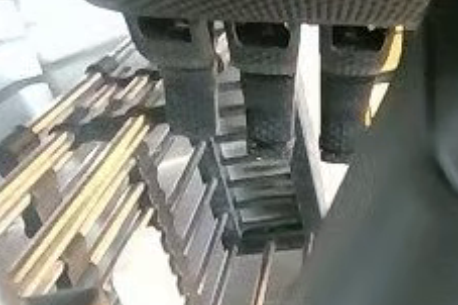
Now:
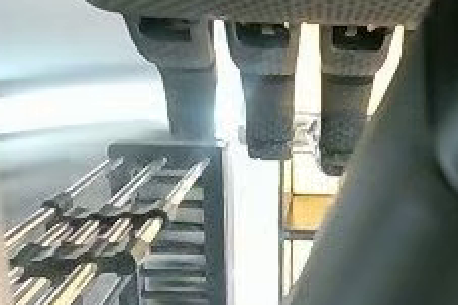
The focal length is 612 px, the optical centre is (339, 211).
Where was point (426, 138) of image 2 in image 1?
on the gripper
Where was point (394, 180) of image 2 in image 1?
on the gripper
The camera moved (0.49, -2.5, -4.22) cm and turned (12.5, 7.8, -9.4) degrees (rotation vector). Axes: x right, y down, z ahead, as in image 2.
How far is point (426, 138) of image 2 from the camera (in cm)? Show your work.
In image 1: it moves with the camera, so can't triangulate
Depth: about 5.7 cm
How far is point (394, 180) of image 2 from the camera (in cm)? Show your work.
In image 1: it moves with the camera, so can't triangulate
Depth: about 6.0 cm
